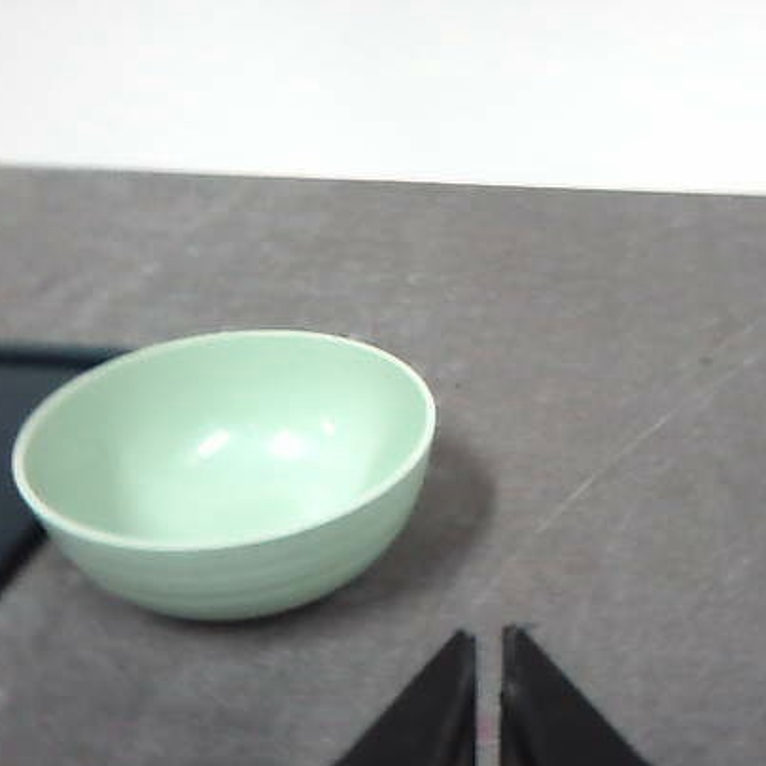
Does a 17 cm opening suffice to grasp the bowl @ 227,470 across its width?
yes
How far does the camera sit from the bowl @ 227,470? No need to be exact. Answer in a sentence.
The depth of the bowl @ 227,470 is 14 in.
